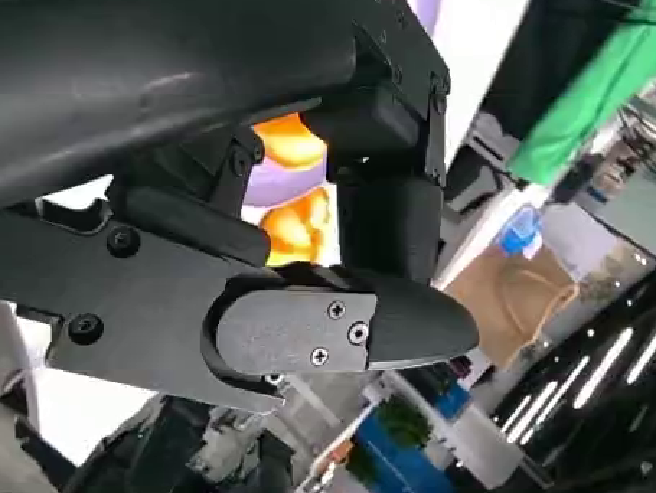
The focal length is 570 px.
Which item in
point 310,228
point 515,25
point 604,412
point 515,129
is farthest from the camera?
point 604,412

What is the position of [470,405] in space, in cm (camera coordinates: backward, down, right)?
(-574.6, 163.2, 145.6)

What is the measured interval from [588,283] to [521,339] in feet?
16.393

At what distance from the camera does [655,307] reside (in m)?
5.120

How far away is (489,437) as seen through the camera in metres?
5.554

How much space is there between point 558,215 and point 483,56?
5778mm

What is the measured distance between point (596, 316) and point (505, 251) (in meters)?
5.006

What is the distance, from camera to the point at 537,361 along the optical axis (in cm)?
581.1

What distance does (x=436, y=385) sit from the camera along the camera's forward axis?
235.67 inches

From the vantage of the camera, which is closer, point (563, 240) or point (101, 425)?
point (101, 425)

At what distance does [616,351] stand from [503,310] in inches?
172.73

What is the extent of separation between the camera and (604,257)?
5.809m

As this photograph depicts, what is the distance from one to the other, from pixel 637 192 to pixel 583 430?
4.350 m

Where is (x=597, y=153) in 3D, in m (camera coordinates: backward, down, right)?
(-1.589, -0.271, 0.780)

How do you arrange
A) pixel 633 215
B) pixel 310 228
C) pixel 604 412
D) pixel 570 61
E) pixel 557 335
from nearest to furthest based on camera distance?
pixel 310 228
pixel 570 61
pixel 633 215
pixel 604 412
pixel 557 335

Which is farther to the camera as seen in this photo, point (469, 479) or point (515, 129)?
point (469, 479)

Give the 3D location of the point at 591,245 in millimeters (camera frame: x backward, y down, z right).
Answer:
(-5843, -7, 2792)

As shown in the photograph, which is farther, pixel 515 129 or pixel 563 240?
pixel 563 240

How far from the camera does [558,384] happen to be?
5569mm

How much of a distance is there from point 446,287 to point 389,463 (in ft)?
15.623

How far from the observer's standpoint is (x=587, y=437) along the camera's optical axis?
484.2 centimetres

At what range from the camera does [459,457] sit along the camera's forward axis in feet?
18.182

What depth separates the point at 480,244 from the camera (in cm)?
128.8
